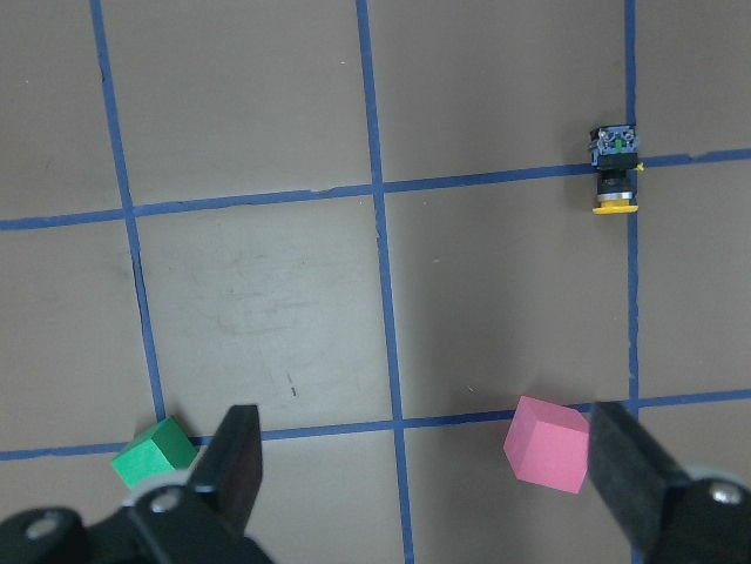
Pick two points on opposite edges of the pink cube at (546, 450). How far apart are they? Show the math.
Actual size ≈ 7.6 cm
Opposite edges: (538, 483), (558, 406)
Size in the image = √((558 − 538)² + (483 − 406)²) = 80 px
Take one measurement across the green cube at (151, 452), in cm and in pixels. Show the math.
Actual size ≈ 4.4 cm
Opposite edges: (140, 433), (163, 471)
Size in the image = √((163 − 140)² + (471 − 433)²) = 44 px
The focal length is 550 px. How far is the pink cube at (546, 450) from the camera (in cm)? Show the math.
Depth = focal length × actual size ÷ size in the image = 550 × 7.6 ÷ 80 = 52.2 cm
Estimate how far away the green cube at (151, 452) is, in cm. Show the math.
Depth = focal length × actual size ÷ size in the image = 550 × 4.4 ÷ 44 = 55.0 cm
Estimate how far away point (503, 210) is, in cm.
52.0
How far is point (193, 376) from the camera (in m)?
0.550
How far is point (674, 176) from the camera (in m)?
0.515
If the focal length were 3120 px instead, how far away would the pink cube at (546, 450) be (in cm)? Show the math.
Depth = focal length × actual size ÷ size in the image = 3120 × 7.6 ÷ 80 = 296.4 cm
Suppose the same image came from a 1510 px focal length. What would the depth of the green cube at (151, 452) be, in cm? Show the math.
Depth = focal length × actual size ÷ size in the image = 1510 × 4.4 ÷ 44 = 151.0 cm
